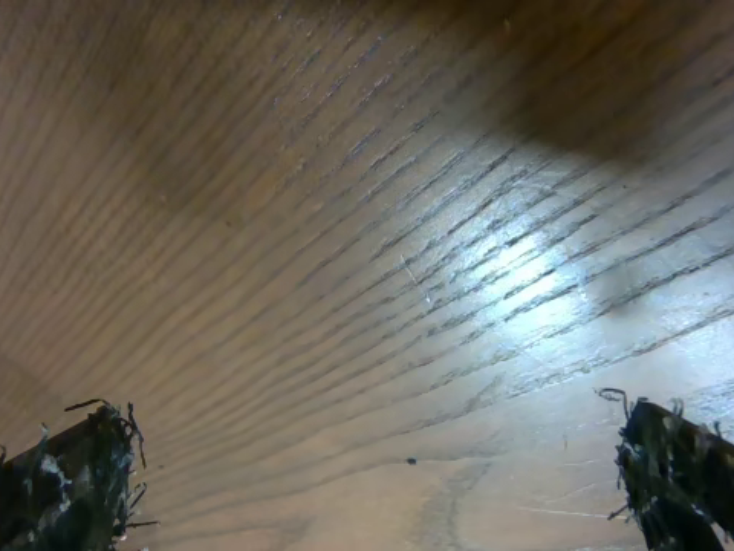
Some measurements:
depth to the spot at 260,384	154 mm
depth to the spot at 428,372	134 mm
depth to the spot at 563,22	84 mm
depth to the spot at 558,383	125 mm
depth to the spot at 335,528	188 mm
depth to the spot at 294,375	148 mm
